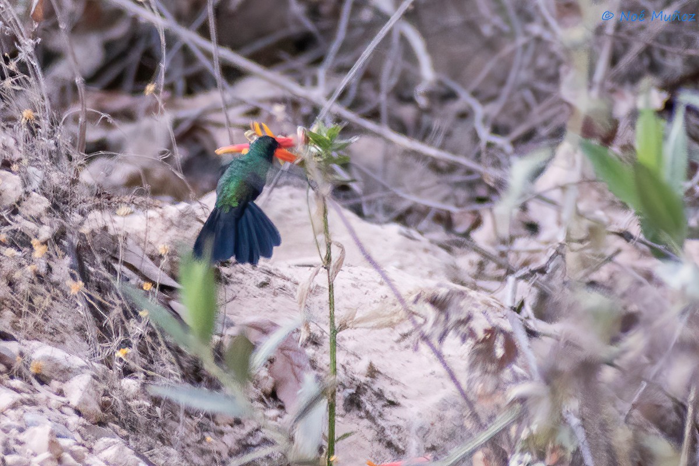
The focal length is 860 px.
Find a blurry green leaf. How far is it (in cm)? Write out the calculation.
Pixel: (203, 399)
Edge pixels: (148, 388), (249, 409)
Span in the image = √((249 - 148)² + (409 - 388)²) = 103 px
Physical span ≈ 4.5 cm
Depth = focal length · physical span / span in the image = 860 · 4.5 / 103 = 37.6 cm
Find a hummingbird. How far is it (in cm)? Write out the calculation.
Pixel: (240, 204)
Edge pixels: (224, 260), (266, 126)
Span in the image = √((266 - 224)² + (260 - 126)²) = 140 px
Physical span ≈ 7.3 cm
Depth = focal length · physical span / span in the image = 860 · 7.3 / 140 = 44.8 cm
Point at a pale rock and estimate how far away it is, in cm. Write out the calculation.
Pixel: (55, 363)
Edge pixels: (27, 352), (84, 371)
Span in the image = √((84 - 27)² + (371 - 352)²) = 60 px
Physical span ≈ 2.8 cm
Depth = focal length · physical span / span in the image = 860 · 2.8 / 60 = 40.1 cm
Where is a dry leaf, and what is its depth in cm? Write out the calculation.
Pixel: (282, 362)
Edge pixels: (262, 321), (297, 400)
Span in the image = √((297 - 262)² + (400 - 321)²) = 86 px
Physical span ≈ 4.4 cm
Depth = focal length · physical span / span in the image = 860 · 4.4 / 86 = 44.0 cm
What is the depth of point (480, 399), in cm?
42.0
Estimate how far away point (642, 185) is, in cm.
36.3
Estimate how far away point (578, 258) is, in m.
0.446
